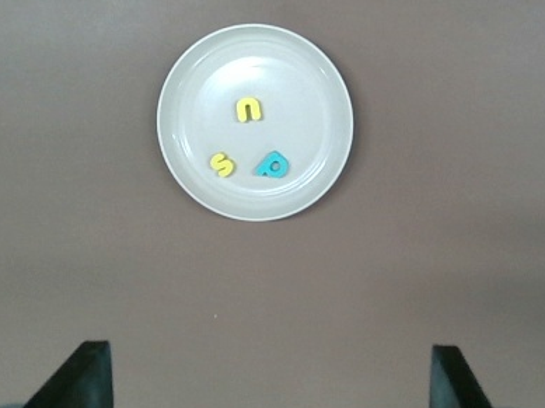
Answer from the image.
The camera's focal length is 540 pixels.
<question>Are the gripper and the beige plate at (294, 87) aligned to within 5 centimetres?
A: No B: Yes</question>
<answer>A</answer>
